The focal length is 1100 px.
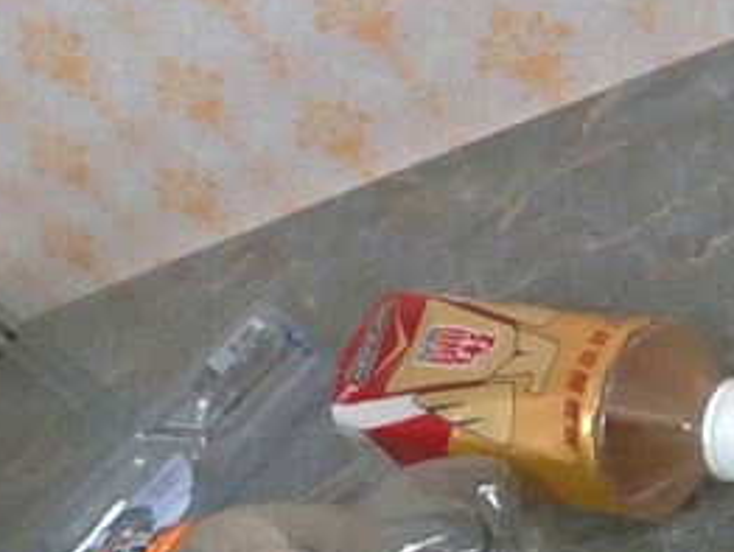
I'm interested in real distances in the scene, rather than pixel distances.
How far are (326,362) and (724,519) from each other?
9.64 inches

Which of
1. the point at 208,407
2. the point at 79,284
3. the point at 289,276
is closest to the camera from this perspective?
the point at 208,407

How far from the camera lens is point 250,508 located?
40.0cm

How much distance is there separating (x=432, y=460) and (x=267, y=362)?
17.7 centimetres

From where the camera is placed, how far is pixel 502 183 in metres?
0.585

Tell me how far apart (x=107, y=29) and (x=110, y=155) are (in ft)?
0.350

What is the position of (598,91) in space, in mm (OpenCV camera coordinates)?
(127, -101, 593)

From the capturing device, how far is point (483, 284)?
527mm

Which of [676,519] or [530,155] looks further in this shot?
[530,155]

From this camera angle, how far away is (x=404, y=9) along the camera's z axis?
0.606 meters

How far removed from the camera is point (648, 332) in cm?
33.3

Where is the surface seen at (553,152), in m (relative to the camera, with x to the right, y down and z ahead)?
(0.099, -0.065, 0.574)

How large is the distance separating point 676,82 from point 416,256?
0.162 m

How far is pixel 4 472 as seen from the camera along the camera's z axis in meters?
0.738

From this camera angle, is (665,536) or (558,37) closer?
(665,536)

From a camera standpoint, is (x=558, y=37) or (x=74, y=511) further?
(x=558, y=37)

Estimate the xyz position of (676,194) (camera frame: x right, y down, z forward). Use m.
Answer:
(0.138, -0.036, 0.476)

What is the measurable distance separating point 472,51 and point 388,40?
4.9 cm

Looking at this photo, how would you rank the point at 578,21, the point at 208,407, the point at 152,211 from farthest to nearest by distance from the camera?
the point at 152,211 → the point at 578,21 → the point at 208,407

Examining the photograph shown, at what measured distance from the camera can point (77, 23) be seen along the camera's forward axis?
0.702 meters

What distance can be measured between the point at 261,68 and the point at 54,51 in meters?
0.143

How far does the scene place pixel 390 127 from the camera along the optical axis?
2.194 feet

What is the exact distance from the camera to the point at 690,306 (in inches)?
16.50
